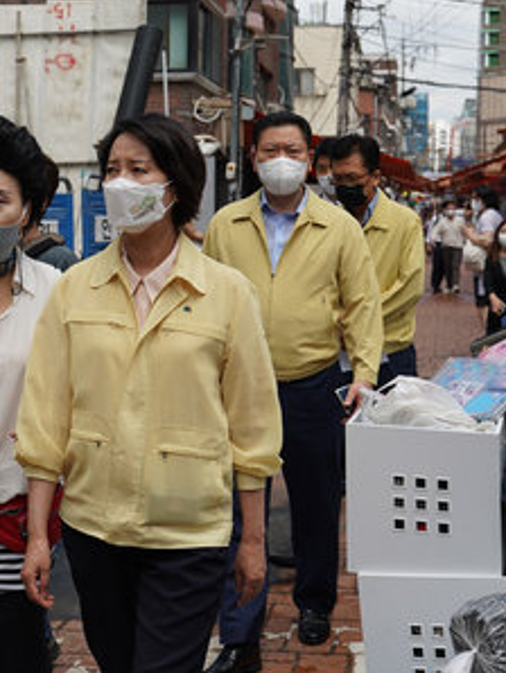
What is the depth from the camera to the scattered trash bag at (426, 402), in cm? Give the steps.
Edge pixels: (360, 414), (477, 421)
Actual span across the line of sight ~ 37.2 cm
Span in pixels = sqrt((477 - 360)**2 + (421 - 414)**2) = 117 px
Focal length ~ 1160 px
Depth = focal length * actual span / span in pixels = 1160 * 37.2 / 117 = 368.8 cm
